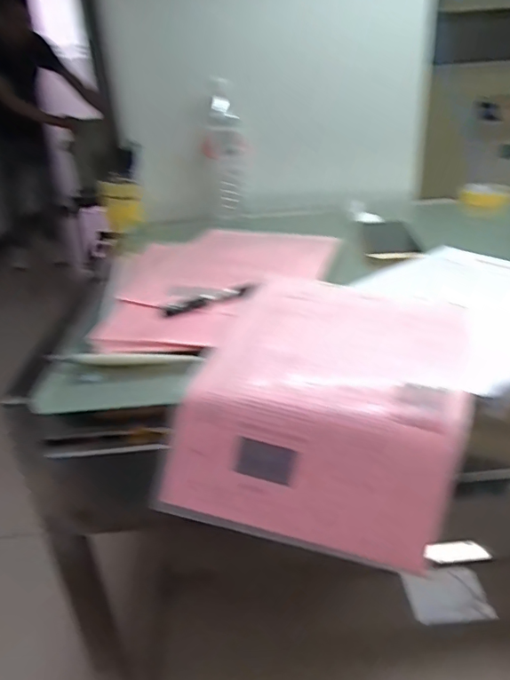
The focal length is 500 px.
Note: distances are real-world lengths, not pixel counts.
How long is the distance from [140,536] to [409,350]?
2.219 ft

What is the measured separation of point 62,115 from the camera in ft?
8.09

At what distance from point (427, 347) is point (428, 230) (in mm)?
372

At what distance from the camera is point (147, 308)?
536mm

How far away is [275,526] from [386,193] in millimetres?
692

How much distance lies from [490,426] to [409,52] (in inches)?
25.92

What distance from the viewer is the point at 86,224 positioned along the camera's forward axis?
2.70 m

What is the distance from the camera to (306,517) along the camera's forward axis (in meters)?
0.39

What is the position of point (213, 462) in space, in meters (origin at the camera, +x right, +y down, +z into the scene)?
(-0.033, 0.099, 0.402)

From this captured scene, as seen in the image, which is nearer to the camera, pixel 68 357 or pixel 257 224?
pixel 68 357

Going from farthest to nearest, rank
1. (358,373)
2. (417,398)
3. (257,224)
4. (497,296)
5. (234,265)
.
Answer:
(257,224) → (234,265) → (497,296) → (358,373) → (417,398)

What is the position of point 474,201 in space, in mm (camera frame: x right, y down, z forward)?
(378, -239, 862)

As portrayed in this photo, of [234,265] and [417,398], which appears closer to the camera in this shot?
[417,398]

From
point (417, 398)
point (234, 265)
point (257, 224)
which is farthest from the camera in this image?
point (257, 224)

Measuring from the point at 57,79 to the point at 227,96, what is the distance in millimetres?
1947

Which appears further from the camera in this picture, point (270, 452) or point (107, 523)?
point (107, 523)

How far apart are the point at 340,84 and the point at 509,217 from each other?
36.1 cm

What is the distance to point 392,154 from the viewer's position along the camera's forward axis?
89.8 centimetres

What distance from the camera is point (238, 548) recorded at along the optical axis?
998mm

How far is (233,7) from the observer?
79.3 cm

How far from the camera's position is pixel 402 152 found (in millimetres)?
901

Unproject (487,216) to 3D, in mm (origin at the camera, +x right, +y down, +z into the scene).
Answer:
(380, -203, 820)

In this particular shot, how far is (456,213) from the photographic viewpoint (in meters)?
0.82
